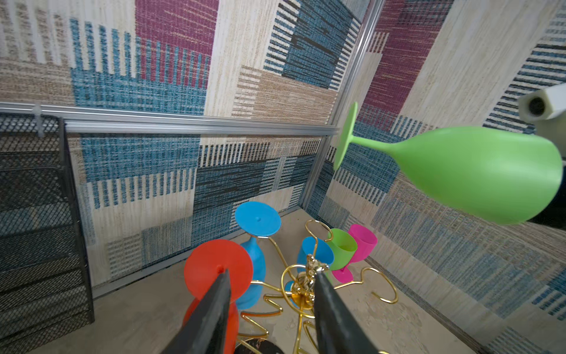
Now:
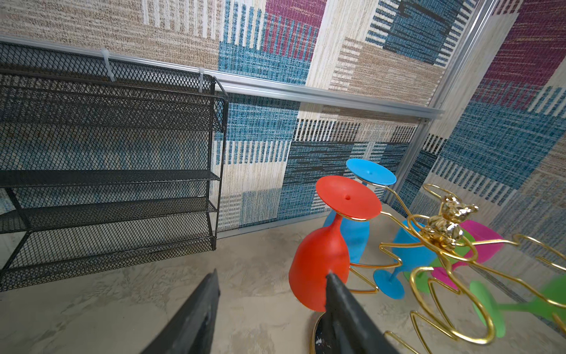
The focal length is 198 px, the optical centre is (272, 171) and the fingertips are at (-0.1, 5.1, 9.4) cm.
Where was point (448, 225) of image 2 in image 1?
[309, 282]
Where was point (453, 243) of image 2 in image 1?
[313, 299]
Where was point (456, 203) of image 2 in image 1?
[315, 262]
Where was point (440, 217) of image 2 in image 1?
[304, 275]
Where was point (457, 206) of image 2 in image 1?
[315, 266]
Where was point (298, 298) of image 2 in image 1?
out of view
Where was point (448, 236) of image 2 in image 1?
[310, 292]
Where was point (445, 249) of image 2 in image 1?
[308, 304]
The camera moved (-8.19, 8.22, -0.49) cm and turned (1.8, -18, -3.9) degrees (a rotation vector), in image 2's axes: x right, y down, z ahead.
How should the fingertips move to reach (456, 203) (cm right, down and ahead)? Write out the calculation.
Same point in image 1: (315, 262)
Lens distortion: small
With the camera's turn undone = (315, 262) rotated by (-1.8, 18, 3.9) degrees = (381, 287)
Shift in y = 287 - 203 = 84 px
Pixels from centre = 287 - 171 = 116 px
Depth = (focal length * move down - pixels from centre * move ahead) / shift = (198 * 8.22 - 116 * (-0.49)) / 84 = (1627.56 - (-56.84)) / 84 = 1684.4 / 84 = 20.1 cm
Right of the camera ≈ 18.8 cm
Down from the camera ≈ 3.1 cm
From the fingertips = (right, down, depth) - fingertips = (18.8, 3.1, 20.1) - (-0.1, 5.1, 9.4) = (18.9, -2.0, 10.7) cm
Between the fingers? no
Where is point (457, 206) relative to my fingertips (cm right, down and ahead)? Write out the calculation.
Same point in image 1: (315, 266)
Lens distortion: small
With the camera's turn undone = (315, 266) rotated by (-1.8, 18, 3.9) degrees = (381, 292)
Shift in y = 292 - 206 = 86 px
Pixels from centre = 292 - 171 = 121 px
Depth = (focal length * move down - pixels from centre * move ahead) / shift = (198 * 8.22 - 121 * (-0.49)) / 86 = (1627.56 - (-59.29)) / 86 = 1686.85 / 86 = 19.6 cm
Right of the camera ≈ 18.4 cm
Down from the camera ≈ 3.3 cm
From the fingertips = (right, down, depth) - fingertips = (18.4, 3.3, 19.6) - (-0.1, 5.1, 9.4) = (18.5, -1.8, 10.2) cm
Between the fingers? no
